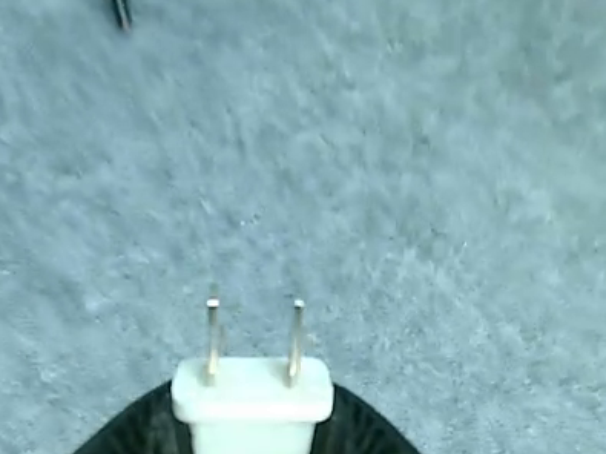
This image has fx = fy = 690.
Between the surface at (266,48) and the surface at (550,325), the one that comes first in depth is the surface at (266,48).
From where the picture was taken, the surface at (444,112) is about 0.204 meters away.
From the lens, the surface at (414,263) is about 0.217 meters away.
